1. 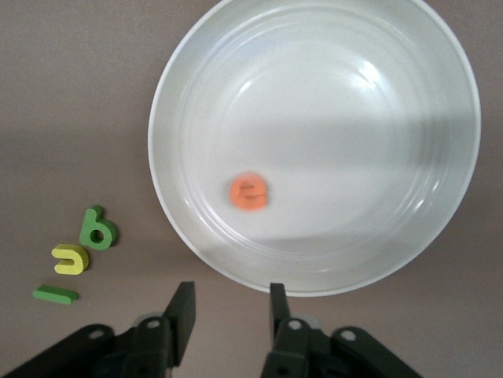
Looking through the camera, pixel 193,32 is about sixteen centimetres away.
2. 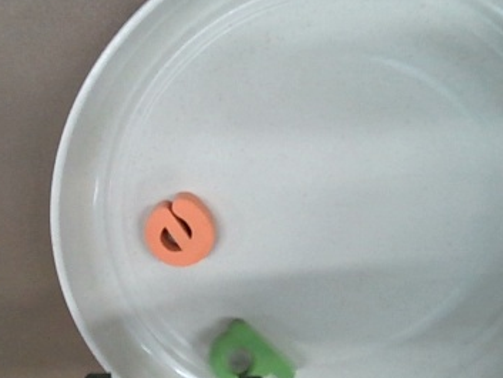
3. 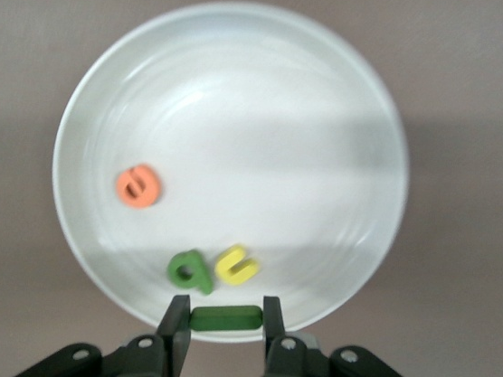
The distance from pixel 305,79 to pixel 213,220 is ten centimetres.
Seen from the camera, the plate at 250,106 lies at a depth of twenty centimetres.
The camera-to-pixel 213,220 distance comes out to twenty-three centimetres.
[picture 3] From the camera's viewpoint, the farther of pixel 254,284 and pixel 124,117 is pixel 254,284.
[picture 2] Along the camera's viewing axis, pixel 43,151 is twenty centimetres out.
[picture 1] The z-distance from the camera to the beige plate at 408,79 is eighteen centimetres.
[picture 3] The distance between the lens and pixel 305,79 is twenty centimetres.
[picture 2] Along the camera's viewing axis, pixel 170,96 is nineteen centimetres out.
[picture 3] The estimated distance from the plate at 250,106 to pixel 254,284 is twelve centimetres.
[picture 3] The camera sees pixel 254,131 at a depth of twenty-one centimetres.
